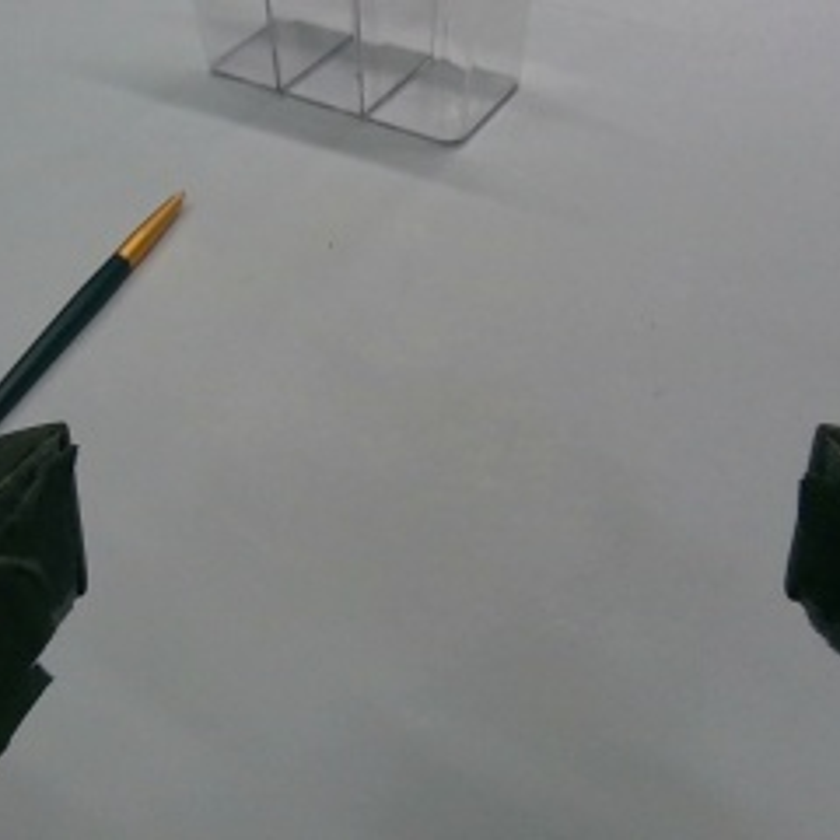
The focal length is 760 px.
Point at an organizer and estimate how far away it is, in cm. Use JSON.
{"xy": [407, 61], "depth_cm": 30.8}
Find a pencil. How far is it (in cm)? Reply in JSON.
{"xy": [103, 285], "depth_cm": 24.6}
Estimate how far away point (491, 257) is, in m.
0.253
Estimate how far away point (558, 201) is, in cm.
26.9
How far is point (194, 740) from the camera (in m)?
0.162
